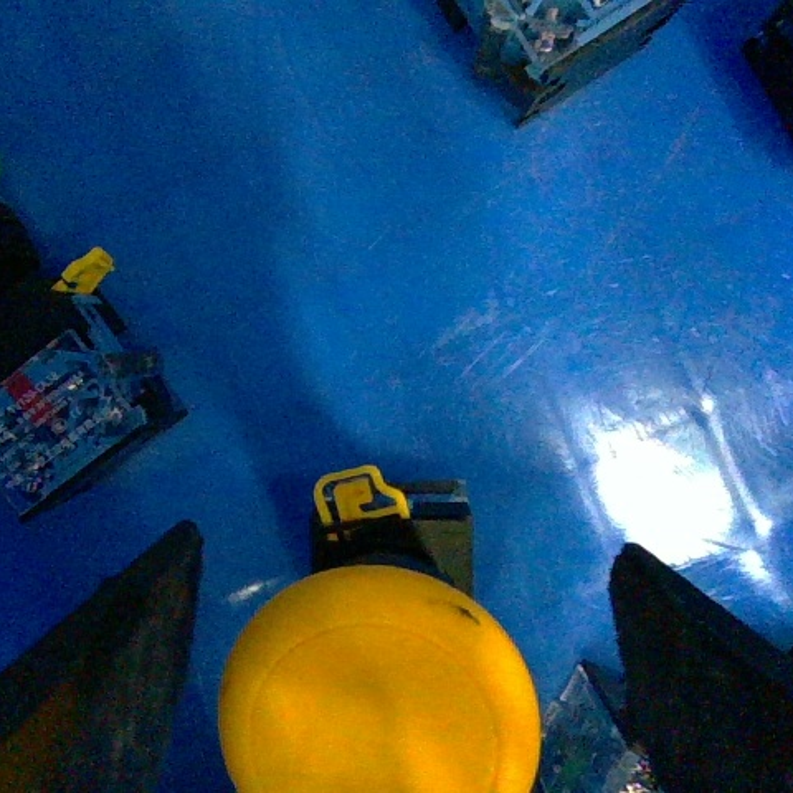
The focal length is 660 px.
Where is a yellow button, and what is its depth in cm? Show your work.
Position in the image: (372, 678)
Edge pixels: (223, 679), (531, 679)
Span in pixels = 531 - 223 = 308 px
Real span ≈ 3.6 cm
Distance = focal length · real span / span in pixels = 660 · 3.6 / 308 = 7.7 cm
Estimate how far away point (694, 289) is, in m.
0.141
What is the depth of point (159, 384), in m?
0.143
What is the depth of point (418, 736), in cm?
7.2
